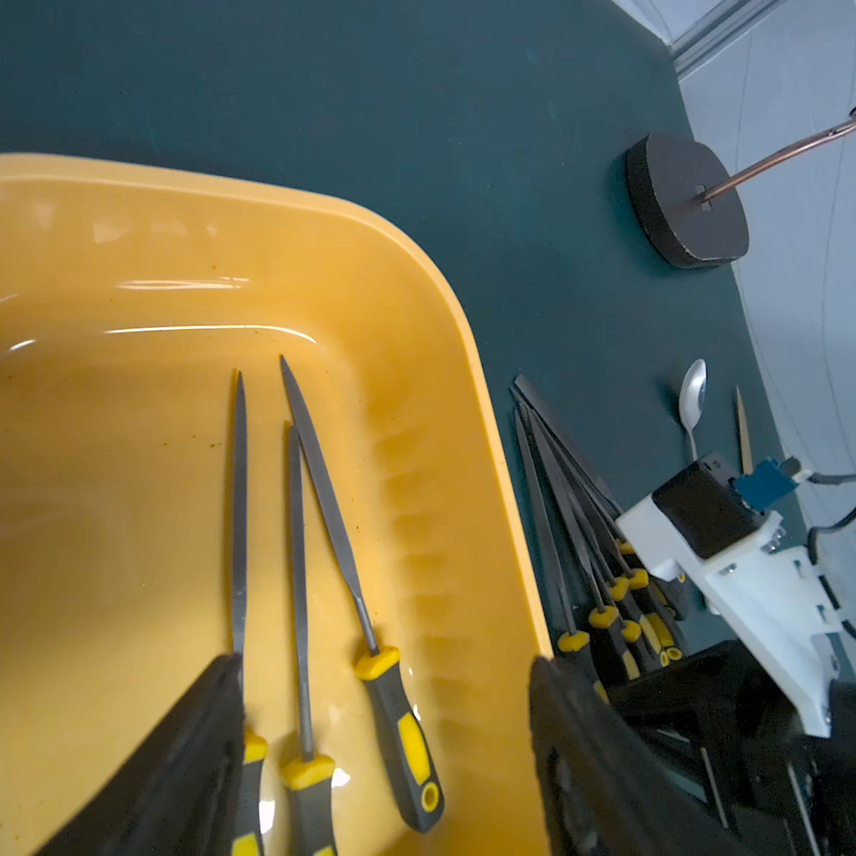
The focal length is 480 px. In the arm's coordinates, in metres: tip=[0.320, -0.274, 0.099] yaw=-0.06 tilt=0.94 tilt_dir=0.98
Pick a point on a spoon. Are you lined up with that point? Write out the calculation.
Spoon: pixel (693, 387)
Going straight down, the gripper lands at: (249, 639)
Error right in the picture ≈ 0.332 m
Error up in the picture ≈ 0.150 m
Picture right, in the arm's axes = (cos(yaw), sin(yaw)) = (cos(-0.06), sin(-0.06)) = (0.998, -0.060)
Picture up, in the arm's axes = (-sin(yaw), cos(yaw)) = (0.060, 0.998)
Move = error right × picture right + error up × picture up = 0.332 × (0.998, -0.060) + 0.150 × (0.060, 0.998) = (0.340, 0.130) m
New position = tip + move = (0.320, -0.274) + (0.340, 0.130) = (0.660, -0.144) m
Distance to move = √(0.340² + 0.130²) = 0.364 m
Lined up (within 0.02 m)? 0.364 ≥ 0.02, so no
